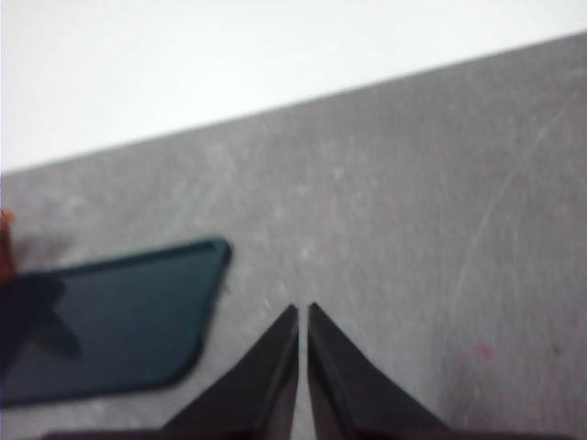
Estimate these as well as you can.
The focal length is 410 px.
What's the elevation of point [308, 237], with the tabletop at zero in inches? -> Its height is 0.0 inches.
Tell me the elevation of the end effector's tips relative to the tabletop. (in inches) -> I'd estimate 5.2 inches.
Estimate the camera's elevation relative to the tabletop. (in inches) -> The camera is at 8.8 inches.
